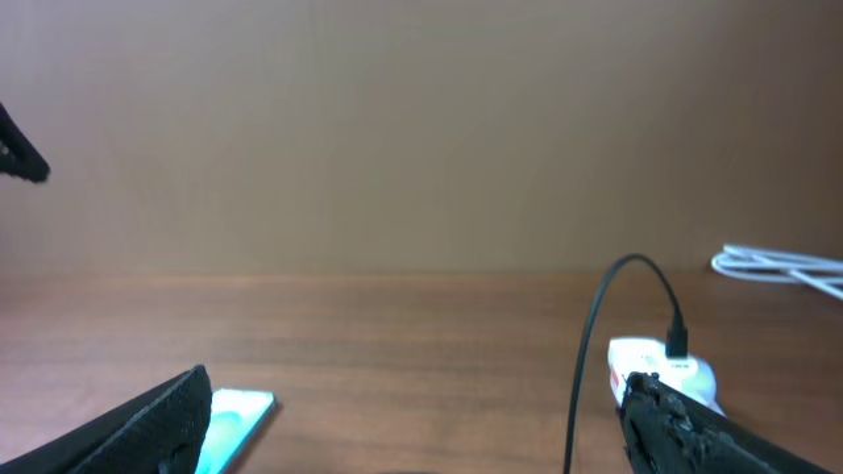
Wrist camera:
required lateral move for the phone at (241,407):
left
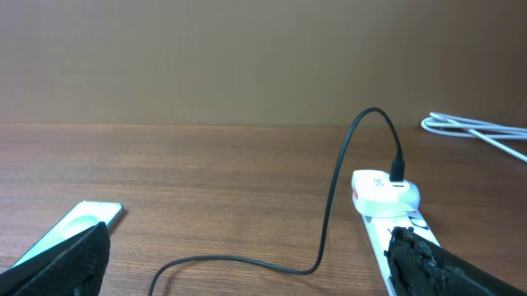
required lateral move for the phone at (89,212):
left
